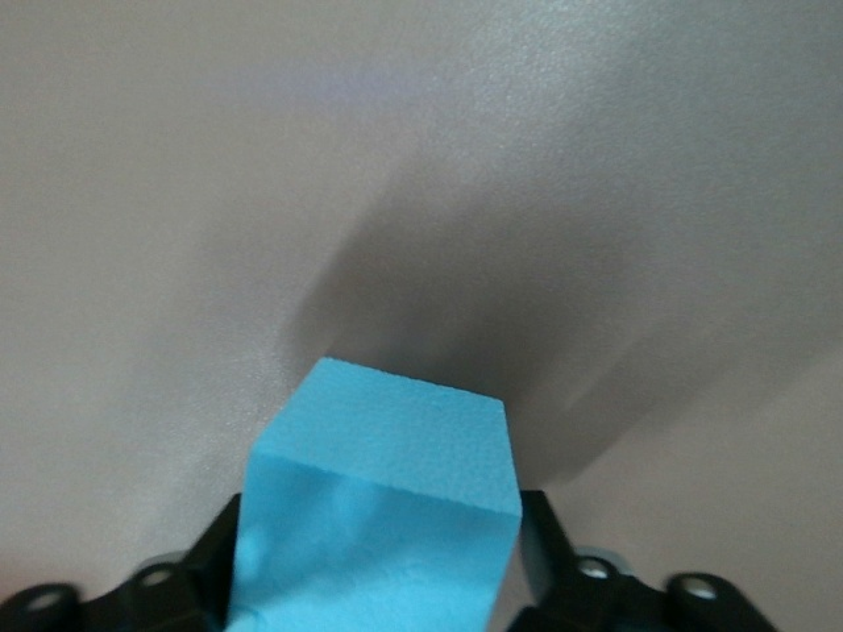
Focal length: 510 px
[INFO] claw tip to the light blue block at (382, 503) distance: 6.4 cm
